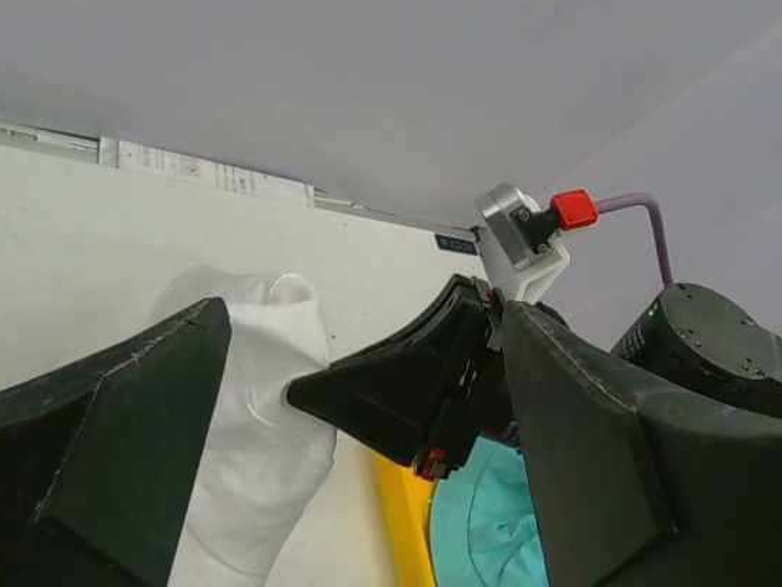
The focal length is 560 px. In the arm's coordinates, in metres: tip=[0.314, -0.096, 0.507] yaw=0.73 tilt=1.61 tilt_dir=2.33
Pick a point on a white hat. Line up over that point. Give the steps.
White hat: at (259, 416)
Where the gripper would land: below the image
Error right in the image ~ 0.054 m
Error up in the image ~ 0.056 m
Image right, in the arm's axes = (cos(yaw), sin(yaw)) = (cos(0.73), sin(0.73)) = (0.745, 0.667)
Image up, in the arm's axes = (-sin(yaw), cos(yaw)) = (-0.667, 0.745)
Move = error right * image right + error up * image up = 0.054 * (0.745, 0.667) + 0.056 * (-0.667, 0.745) = (0.003, 0.078) m
New position = tip + move = (0.314, -0.096) + (0.003, 0.078) = (0.317, -0.018) m
Distance to move = sqrt(0.003**2 + 0.078**2) = 0.078 m
Already lined up (within 0.02 m)? 0.078 >= 0.02, so no
